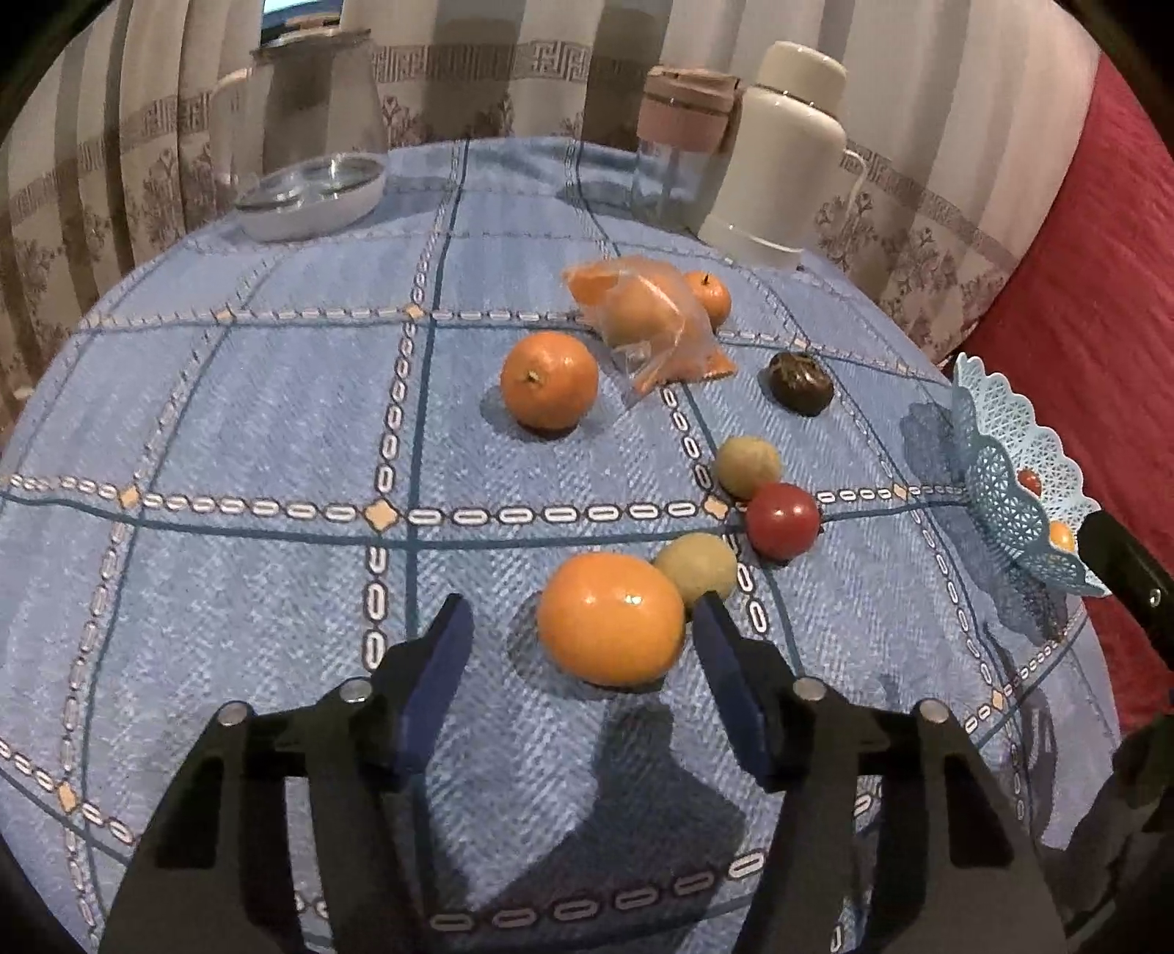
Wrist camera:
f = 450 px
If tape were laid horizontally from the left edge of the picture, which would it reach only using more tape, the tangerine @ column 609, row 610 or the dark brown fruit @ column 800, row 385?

the dark brown fruit

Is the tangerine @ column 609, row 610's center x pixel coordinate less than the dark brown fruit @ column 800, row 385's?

yes

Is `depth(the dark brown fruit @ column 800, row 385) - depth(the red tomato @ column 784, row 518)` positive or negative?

positive

